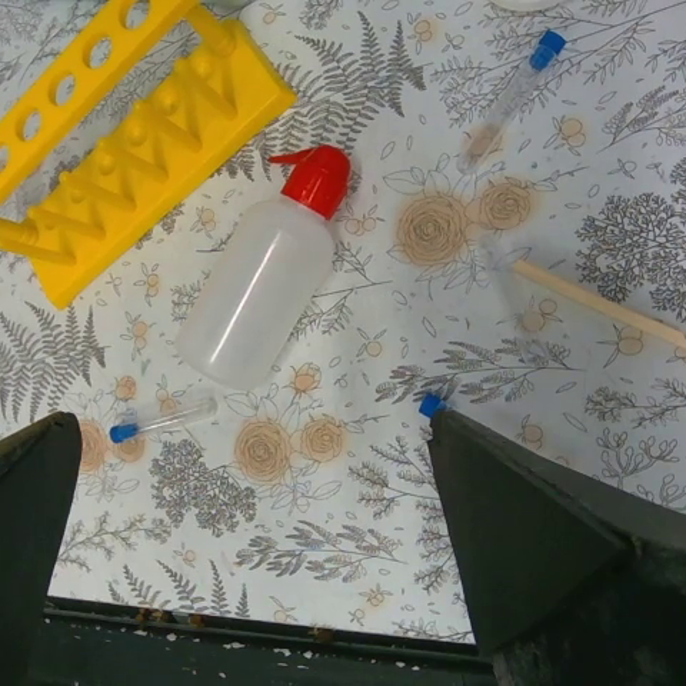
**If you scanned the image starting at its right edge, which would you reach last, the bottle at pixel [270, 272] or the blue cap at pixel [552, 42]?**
The bottle.

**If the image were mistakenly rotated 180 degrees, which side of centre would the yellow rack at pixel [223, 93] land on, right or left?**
Right.

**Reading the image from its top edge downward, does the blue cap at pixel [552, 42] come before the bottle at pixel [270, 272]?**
Yes.

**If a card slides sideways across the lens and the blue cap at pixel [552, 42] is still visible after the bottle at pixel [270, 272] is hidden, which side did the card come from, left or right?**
Left.

